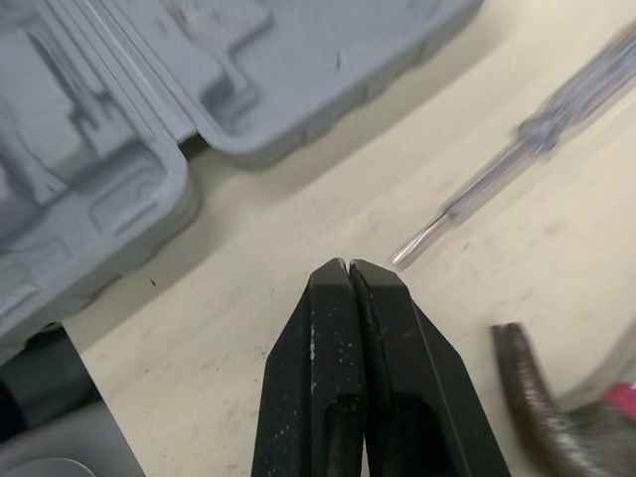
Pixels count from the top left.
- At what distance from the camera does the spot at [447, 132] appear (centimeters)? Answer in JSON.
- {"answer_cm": 13.4}
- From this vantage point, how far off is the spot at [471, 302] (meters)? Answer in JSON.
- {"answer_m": 0.119}
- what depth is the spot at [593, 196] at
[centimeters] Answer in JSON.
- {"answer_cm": 12.4}
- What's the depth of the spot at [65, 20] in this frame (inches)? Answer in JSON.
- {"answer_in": 5.4}
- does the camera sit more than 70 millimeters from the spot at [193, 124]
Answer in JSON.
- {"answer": true}
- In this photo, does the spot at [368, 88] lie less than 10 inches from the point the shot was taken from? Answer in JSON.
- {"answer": true}
